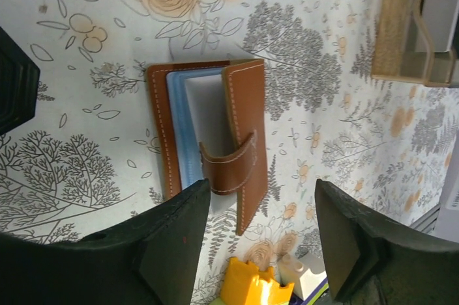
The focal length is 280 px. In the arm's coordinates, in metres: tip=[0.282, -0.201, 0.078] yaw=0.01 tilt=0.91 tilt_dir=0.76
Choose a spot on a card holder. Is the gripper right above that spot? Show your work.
Card holder: pixel (235, 171)
Going straight down, the gripper lands at: (246, 178)
Error right in the picture ≈ -0.010 m
Error up in the picture ≈ 0.007 m
Picture right, in the arm's axes = (cos(yaw), sin(yaw)) = (cos(0.01), sin(0.01)) = (1.000, 0.010)
Picture up, in the arm's axes = (-sin(yaw), cos(yaw)) = (-0.010, 1.000)
Move = error right × picture right + error up × picture up = -0.010 × (1.000, 0.010) + 0.007 × (-0.010, 1.000) = (-0.010, 0.007) m
Target = tip + move = (0.282, -0.201) + (-0.010, 0.007) = (0.272, -0.194) m
Length of the move = √((-0.010)² + 0.007²) = 0.012 m
Lined up (within 0.02 m)? 0.012 < 0.02, so yes
